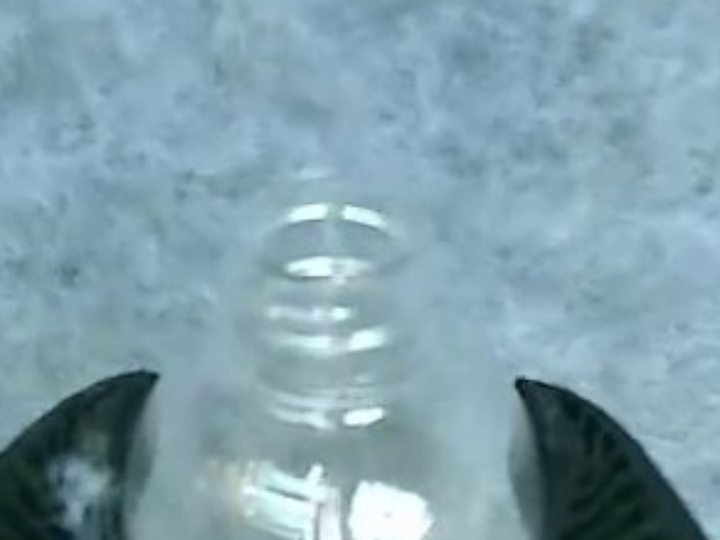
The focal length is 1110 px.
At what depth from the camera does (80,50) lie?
0.401 feet

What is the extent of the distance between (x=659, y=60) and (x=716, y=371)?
0.041 m

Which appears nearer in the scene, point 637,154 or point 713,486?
point 637,154

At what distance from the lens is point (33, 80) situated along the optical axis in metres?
0.125

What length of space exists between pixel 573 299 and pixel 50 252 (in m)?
0.065

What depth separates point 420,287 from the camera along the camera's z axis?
5.06 inches

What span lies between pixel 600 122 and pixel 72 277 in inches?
2.69

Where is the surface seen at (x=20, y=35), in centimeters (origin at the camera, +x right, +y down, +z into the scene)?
(-3.8, -2.6, 12.2)

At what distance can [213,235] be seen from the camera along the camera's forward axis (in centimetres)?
13.3

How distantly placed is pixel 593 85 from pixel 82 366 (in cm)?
7.7

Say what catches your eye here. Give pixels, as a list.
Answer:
- uncapped clear bottle (324, 462)

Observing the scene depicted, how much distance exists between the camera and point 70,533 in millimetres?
102

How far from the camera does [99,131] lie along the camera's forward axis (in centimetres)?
12.8

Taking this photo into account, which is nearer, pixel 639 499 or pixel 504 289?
pixel 639 499

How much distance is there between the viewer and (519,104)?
118mm

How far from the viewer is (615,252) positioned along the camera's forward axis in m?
0.126

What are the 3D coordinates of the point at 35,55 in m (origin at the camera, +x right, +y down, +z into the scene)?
(-0.036, -0.024, 0.124)
